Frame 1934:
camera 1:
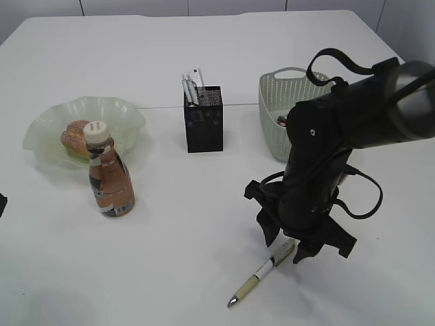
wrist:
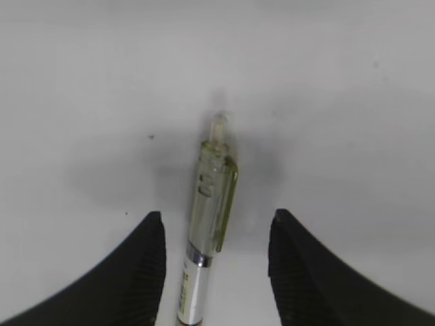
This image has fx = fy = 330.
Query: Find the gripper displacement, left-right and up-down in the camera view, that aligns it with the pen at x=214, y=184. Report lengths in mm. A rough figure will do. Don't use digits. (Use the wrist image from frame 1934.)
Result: left by zero millimetres / up by nine millimetres
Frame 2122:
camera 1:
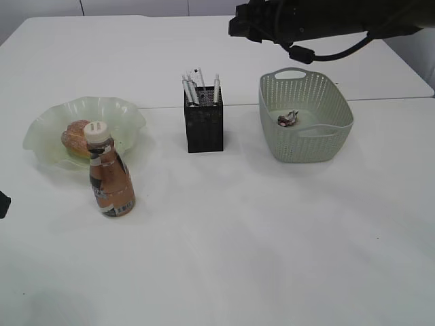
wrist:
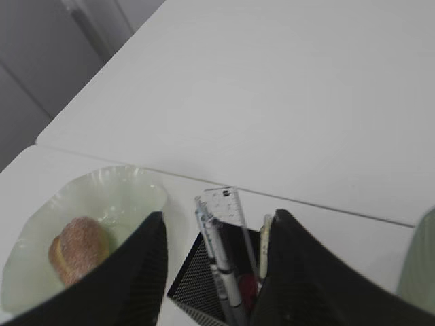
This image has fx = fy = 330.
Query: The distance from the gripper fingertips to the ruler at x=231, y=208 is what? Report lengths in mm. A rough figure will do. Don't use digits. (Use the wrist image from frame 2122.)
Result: one hundred fifty-six millimetres
